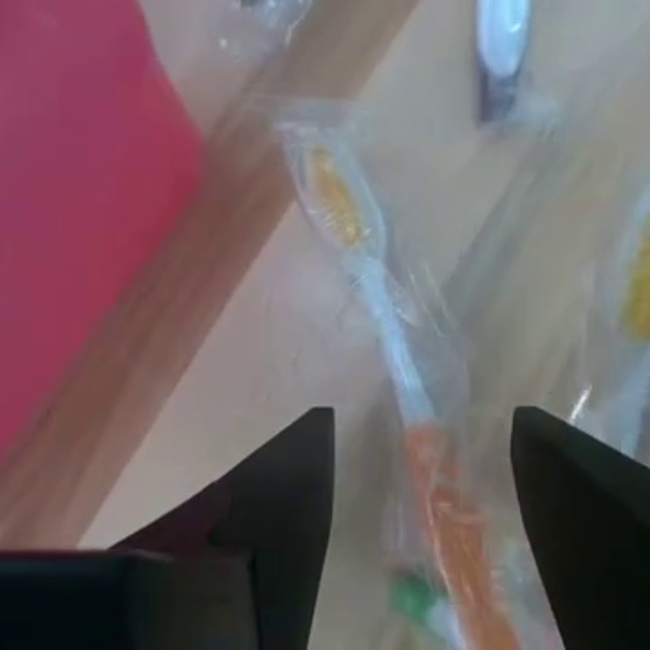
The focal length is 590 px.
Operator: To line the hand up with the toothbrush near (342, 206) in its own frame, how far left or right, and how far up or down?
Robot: Left by 2.0 cm; up by 3.5 cm
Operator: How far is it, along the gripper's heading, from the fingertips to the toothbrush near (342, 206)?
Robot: About 5.1 cm
